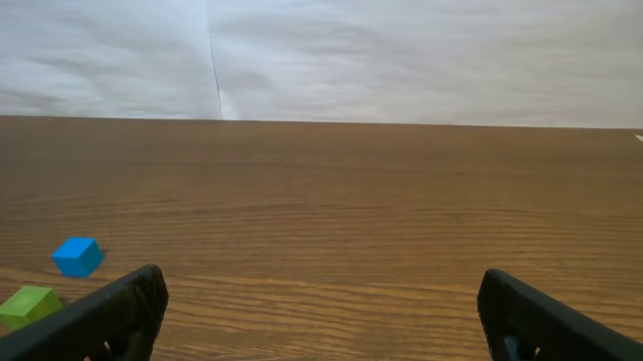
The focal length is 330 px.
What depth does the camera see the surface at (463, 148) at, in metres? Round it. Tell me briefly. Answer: 0.54 m, roughly.
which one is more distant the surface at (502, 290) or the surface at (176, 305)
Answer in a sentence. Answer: I think the surface at (176, 305).
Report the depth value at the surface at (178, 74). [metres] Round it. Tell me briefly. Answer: Depth: 0.60 m.
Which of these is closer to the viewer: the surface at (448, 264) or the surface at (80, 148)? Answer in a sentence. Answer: The surface at (448, 264) is nearer.
